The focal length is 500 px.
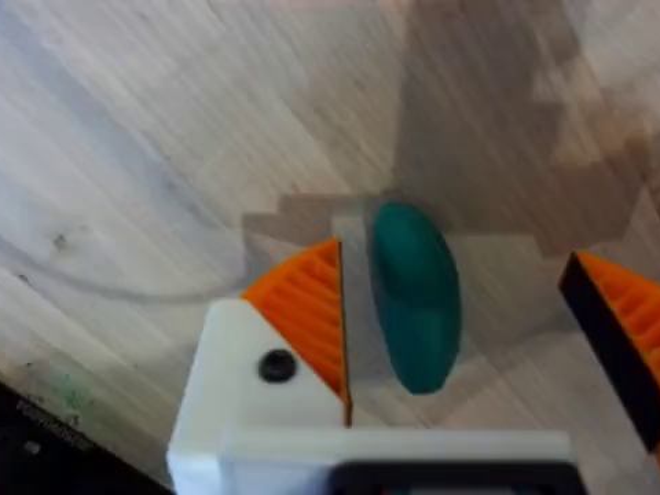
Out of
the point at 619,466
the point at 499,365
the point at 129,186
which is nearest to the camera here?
the point at 129,186

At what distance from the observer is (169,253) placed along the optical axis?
20.8 cm

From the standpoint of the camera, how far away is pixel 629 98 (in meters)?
0.178

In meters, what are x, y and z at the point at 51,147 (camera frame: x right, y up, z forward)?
(-0.102, 0.037, 0.185)

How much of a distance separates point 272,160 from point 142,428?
0.167 m

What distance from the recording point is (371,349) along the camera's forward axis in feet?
0.773

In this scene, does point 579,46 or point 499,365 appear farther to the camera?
point 499,365

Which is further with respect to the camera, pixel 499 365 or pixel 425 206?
pixel 499 365

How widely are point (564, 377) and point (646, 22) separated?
160mm

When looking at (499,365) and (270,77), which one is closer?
(270,77)

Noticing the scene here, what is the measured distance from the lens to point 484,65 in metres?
0.171

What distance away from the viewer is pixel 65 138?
0.183m

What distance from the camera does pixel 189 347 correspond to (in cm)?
23.4

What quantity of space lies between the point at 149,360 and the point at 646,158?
22.9 cm

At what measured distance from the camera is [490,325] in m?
0.229

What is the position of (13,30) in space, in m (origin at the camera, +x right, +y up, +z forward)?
(-0.104, 0.071, 0.165)

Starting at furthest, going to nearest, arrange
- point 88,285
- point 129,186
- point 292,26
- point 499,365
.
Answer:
point 499,365
point 88,285
point 129,186
point 292,26

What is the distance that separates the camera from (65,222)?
20.0 centimetres

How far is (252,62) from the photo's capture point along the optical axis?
17.0 centimetres

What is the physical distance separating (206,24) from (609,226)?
0.171m

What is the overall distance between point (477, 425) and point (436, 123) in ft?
0.546

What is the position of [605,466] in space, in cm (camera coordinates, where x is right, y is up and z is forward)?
(15.7, -12.5, 28.2)
